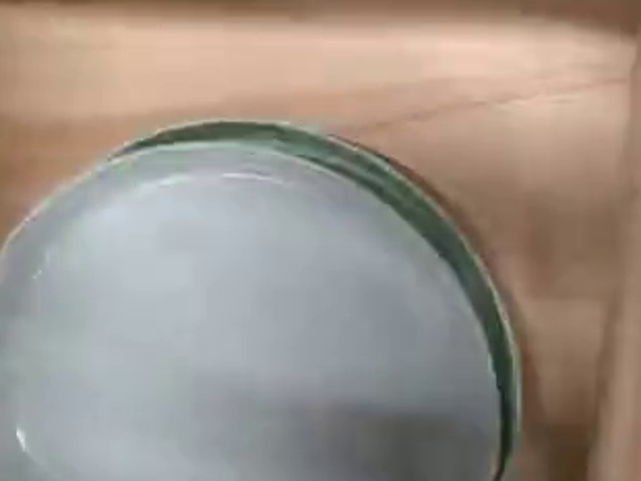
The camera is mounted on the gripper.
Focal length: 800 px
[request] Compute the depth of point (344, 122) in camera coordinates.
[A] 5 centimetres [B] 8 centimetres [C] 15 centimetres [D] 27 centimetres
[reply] D
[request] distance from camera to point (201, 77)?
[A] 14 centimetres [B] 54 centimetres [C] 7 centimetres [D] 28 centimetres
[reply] D
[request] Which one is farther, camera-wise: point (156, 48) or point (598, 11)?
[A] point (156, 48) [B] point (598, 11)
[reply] A
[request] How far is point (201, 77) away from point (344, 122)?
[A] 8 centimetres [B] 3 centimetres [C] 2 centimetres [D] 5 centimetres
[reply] D
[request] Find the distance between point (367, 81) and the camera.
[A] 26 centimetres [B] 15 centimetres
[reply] A
